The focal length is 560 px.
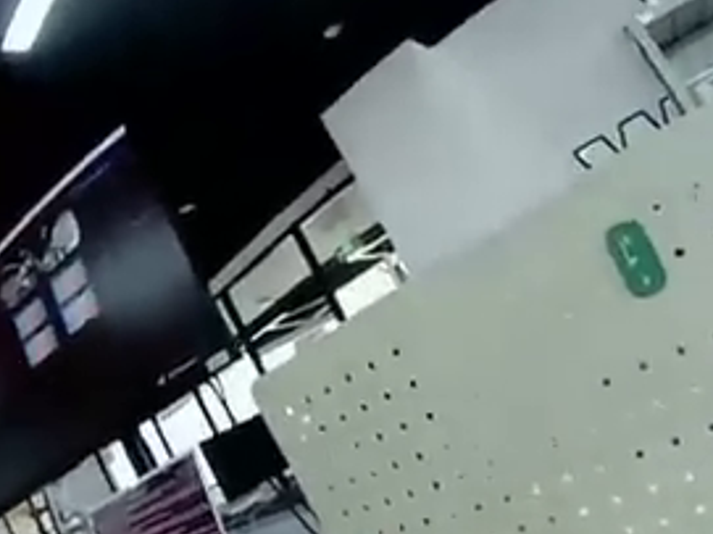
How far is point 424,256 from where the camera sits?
9.790ft

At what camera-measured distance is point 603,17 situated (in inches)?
96.33

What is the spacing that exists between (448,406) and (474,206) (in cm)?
252.9

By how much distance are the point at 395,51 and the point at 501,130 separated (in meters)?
0.743

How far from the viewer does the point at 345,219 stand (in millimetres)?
4129

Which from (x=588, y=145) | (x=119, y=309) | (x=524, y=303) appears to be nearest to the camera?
(x=524, y=303)

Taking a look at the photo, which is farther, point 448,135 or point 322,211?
point 322,211

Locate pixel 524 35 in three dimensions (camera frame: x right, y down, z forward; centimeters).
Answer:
(86.7, -126.7, 270.2)

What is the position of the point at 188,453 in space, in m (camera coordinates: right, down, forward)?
(-0.234, 0.249, 0.708)

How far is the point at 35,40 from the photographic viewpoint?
154.3 cm

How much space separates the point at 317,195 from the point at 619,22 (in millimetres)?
2507

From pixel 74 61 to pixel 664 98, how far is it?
8.783 feet

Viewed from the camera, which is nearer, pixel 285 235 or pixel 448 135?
pixel 448 135

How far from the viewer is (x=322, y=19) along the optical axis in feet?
8.590

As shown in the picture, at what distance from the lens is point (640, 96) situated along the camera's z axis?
2404 millimetres

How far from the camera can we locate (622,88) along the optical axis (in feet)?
8.041

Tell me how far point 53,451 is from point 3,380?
14.0 cm

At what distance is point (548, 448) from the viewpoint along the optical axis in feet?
1.097

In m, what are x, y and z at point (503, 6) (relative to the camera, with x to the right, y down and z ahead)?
(0.775, -1.458, 2.747)

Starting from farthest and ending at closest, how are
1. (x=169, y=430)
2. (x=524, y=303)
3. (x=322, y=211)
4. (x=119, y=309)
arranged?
(x=169, y=430)
(x=322, y=211)
(x=119, y=309)
(x=524, y=303)

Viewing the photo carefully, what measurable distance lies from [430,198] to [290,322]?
2.056 metres

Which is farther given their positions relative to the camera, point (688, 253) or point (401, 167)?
point (401, 167)

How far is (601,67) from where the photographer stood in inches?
98.27
